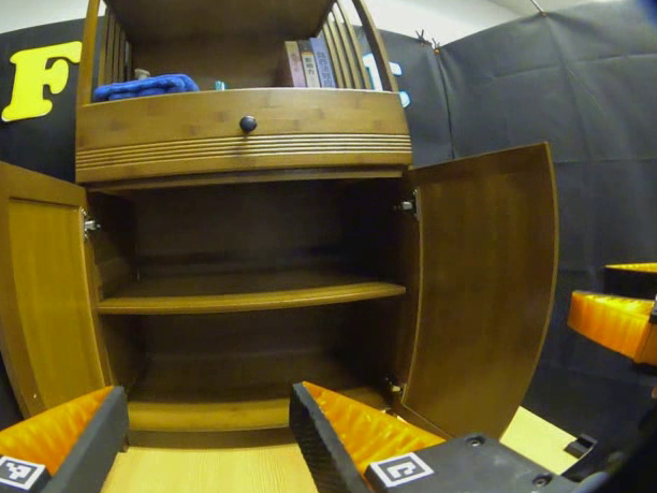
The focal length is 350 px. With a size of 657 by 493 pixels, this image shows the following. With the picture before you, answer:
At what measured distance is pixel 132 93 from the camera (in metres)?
0.473

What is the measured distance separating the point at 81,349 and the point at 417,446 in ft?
1.534

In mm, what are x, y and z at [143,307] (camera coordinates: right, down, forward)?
(-285, 115, 476)

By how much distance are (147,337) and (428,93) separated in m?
1.378

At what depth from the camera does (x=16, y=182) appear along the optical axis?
0.221 m

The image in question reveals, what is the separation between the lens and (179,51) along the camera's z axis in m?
0.783

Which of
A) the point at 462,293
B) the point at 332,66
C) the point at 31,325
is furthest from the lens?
the point at 332,66

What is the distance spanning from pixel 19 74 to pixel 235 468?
1385 millimetres

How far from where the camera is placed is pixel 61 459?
6.4 cm

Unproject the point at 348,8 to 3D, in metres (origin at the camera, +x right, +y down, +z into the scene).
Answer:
(0.128, -0.708, 0.728)

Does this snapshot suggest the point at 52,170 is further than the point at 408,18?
No

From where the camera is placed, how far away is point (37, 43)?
64.1cm

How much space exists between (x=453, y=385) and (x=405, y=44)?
135.2 cm

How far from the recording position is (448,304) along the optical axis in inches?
19.96

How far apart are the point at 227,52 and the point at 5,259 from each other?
0.911 m

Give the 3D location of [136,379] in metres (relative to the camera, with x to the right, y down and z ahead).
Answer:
(-0.420, 0.371, 0.662)

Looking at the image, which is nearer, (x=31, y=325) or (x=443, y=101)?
(x=31, y=325)

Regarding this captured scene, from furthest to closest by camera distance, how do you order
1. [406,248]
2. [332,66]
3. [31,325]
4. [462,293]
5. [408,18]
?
[408,18] > [332,66] > [406,248] > [462,293] > [31,325]

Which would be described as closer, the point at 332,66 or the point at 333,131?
the point at 333,131

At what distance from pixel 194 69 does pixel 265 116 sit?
0.527 m

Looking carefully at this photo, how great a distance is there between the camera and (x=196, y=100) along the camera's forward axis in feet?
1.528

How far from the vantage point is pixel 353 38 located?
2.140ft

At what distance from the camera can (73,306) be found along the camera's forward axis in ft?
1.185
